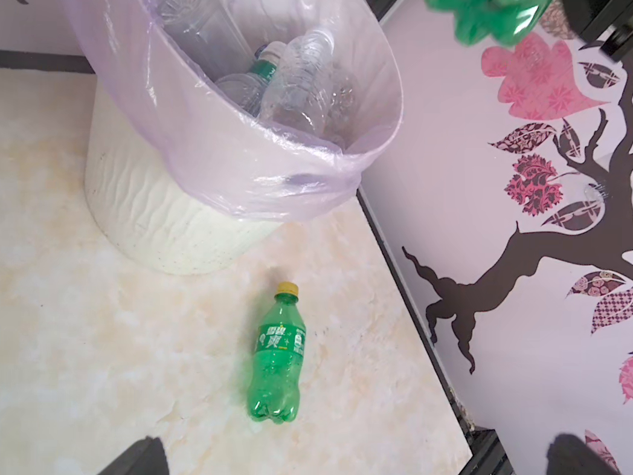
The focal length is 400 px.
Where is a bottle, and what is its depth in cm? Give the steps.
Position in the image: (272, 397)
Edges: (255, 349), (303, 355)
Size in the image = sqrt((303 - 255)**2 + (355 - 349)**2) = 48 px
Real size ~ 5.8 cm
Depth = focal length * real size / size in the image = 400 * 5.8 / 48 = 48.3 cm
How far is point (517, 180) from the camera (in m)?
0.630
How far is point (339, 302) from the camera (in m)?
0.640
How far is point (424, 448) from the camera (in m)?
0.631
